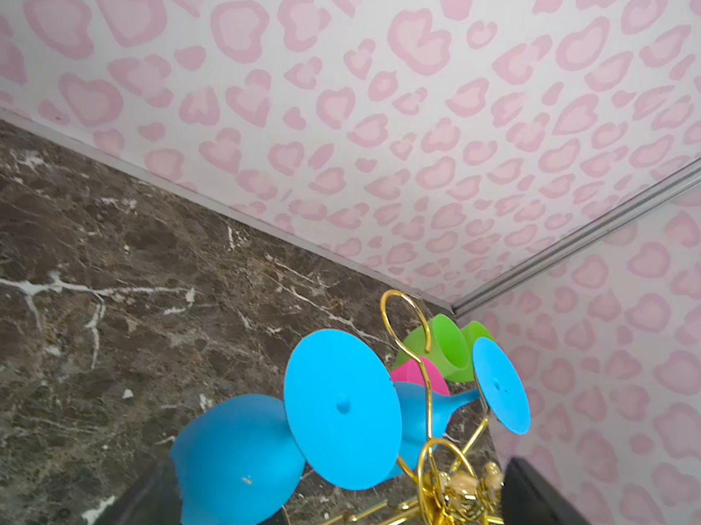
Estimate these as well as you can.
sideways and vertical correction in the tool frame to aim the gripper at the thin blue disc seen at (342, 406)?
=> right by 0.005 m, down by 0.075 m
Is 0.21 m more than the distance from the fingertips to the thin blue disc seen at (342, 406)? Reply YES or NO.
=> YES
